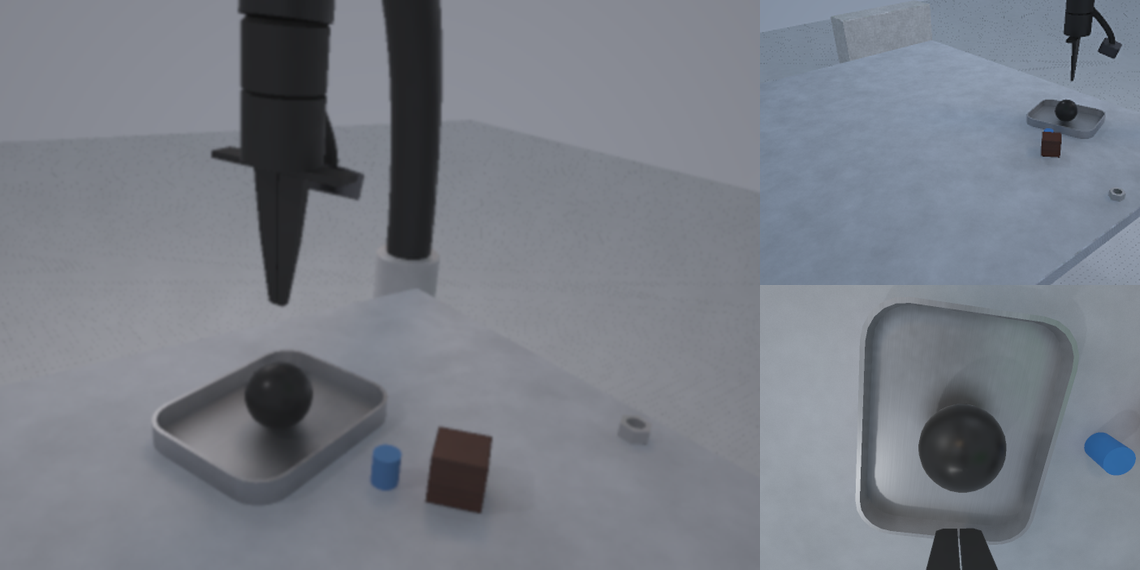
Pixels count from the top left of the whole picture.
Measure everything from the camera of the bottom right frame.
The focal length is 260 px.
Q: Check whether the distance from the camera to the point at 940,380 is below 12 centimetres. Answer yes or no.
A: no
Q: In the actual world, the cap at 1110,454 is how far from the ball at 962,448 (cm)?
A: I get 11.0 centimetres.
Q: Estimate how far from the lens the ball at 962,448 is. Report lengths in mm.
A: Around 142 millimetres.
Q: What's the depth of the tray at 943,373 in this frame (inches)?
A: Around 7.1 inches.
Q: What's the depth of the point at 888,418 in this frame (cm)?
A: I'd estimate 19.2 centimetres.
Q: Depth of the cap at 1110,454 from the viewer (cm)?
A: Estimated at 18.0 centimetres.
